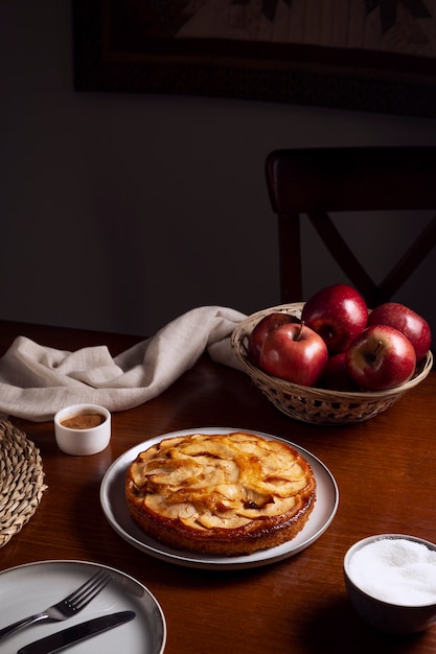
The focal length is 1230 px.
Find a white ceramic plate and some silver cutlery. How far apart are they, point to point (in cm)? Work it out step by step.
White ceramic plate: pixel (201, 559), depth ~ 130.5 cm
Silver cutlery: pixel (76, 633), depth ~ 121.1 cm
Offset in the image plane ~ 13.3 cm
Depth offset = 130.5 - 121.1 = 9.4 cm
Straight-line distance = sqrt(offset in the image plane**2 + depth offset**2) = sqrt(13.3**2 + 9.4**2) = 16.3 cm
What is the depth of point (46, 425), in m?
1.62
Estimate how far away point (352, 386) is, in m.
1.61
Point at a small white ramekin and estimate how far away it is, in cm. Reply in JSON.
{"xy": [83, 435], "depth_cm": 151.3}
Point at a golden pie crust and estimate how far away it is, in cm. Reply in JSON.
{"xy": [220, 493], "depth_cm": 135.5}
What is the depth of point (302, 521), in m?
1.35
